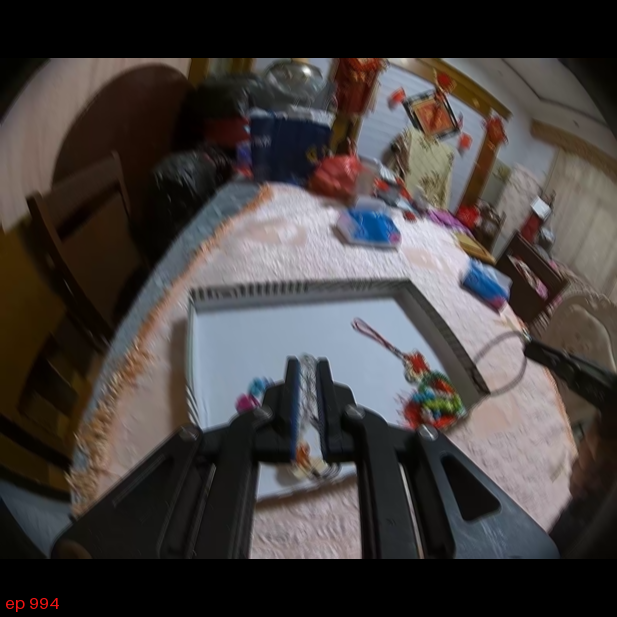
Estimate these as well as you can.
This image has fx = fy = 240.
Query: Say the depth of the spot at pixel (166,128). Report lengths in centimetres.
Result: 76.1 cm.
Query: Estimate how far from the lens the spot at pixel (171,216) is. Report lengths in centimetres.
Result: 62.9 cm.
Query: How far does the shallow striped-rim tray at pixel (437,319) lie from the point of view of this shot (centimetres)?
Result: 31.6 cm.
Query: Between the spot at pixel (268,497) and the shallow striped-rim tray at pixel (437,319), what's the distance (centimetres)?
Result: 31.4 cm.
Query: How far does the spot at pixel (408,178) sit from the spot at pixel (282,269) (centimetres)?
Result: 286.4 cm.
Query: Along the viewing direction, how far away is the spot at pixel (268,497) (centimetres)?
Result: 14.5 cm.
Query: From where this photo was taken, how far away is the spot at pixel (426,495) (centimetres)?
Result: 4.3 cm.
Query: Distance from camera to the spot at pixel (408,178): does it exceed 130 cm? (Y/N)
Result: Y.
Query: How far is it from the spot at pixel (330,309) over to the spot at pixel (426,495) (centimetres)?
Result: 29.0 cm.
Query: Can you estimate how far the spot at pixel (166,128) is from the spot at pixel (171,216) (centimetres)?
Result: 66.6 cm.
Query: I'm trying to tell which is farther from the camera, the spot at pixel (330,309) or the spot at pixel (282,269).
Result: The spot at pixel (282,269).
